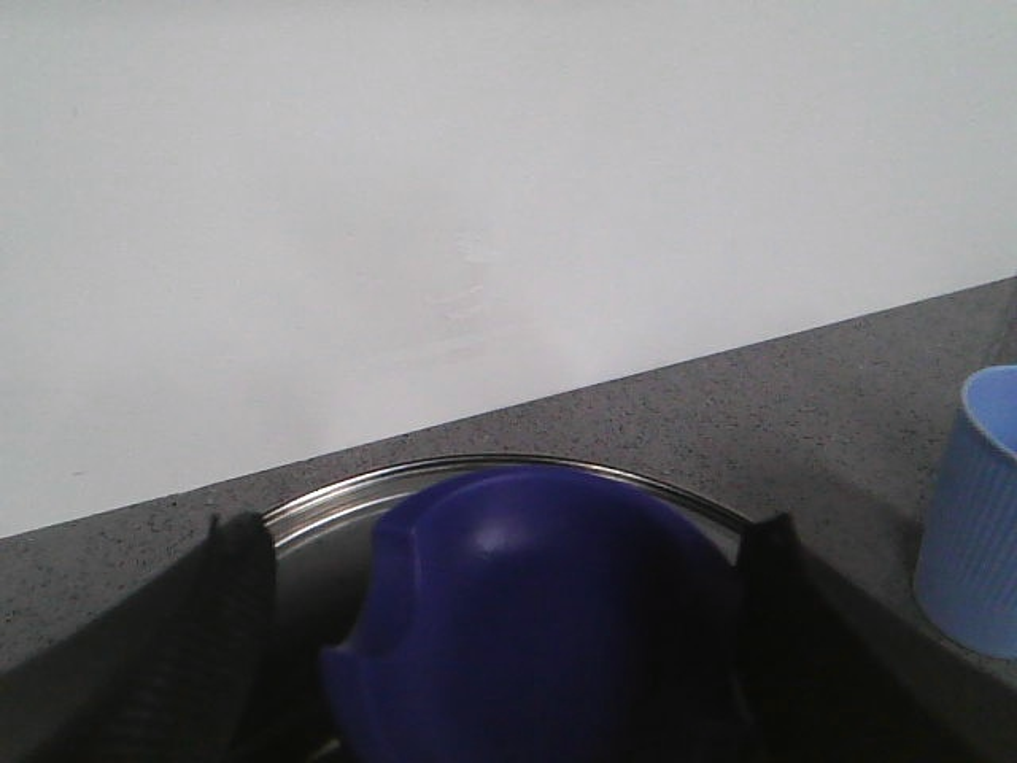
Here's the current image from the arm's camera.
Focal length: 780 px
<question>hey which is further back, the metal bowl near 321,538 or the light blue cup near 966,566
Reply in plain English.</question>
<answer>the light blue cup</answer>
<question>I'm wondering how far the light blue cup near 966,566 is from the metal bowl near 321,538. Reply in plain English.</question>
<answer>About 27.0 cm.</answer>
